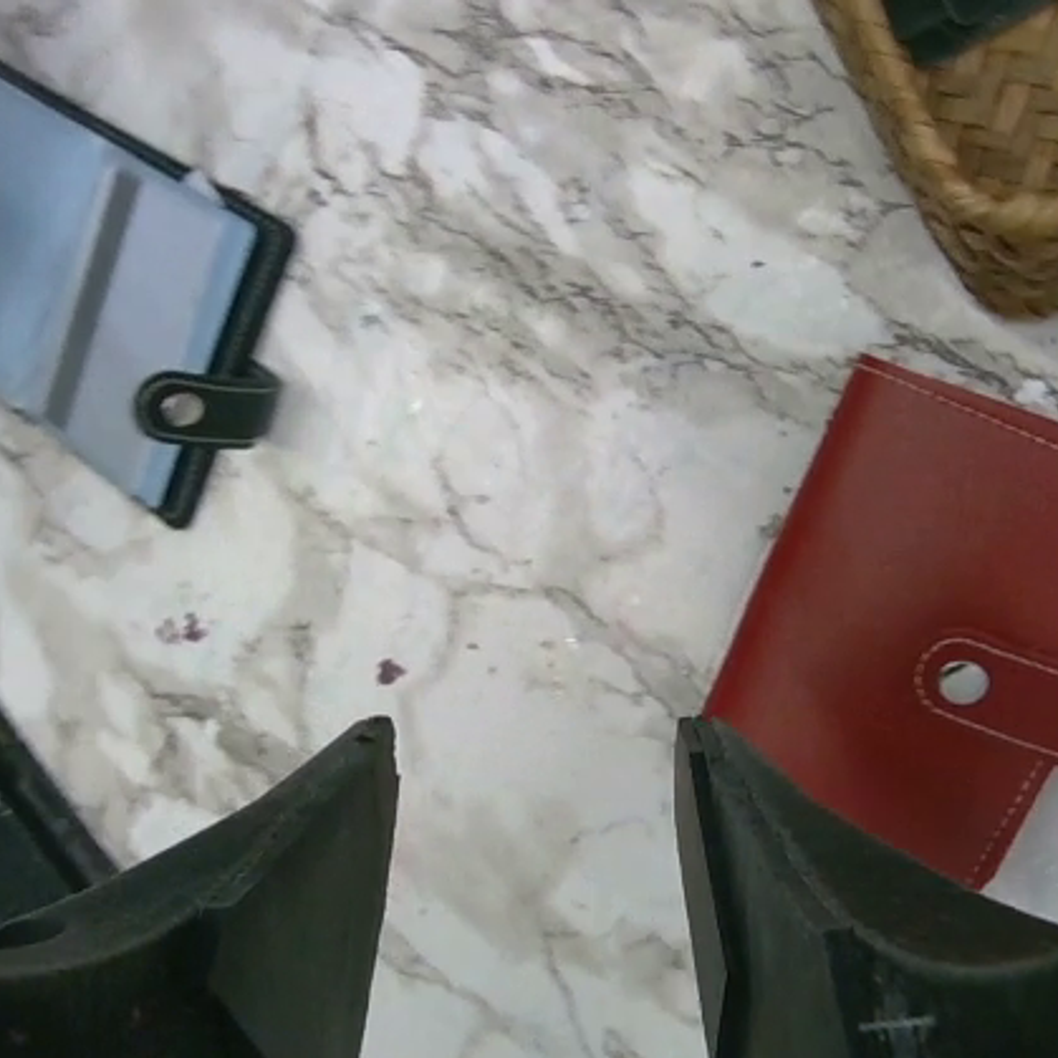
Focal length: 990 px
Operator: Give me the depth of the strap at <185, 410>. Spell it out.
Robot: two hundred seventy-five millimetres
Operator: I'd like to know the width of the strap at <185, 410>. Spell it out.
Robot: nineteen millimetres
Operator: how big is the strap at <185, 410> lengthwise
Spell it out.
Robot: thirty-nine millimetres
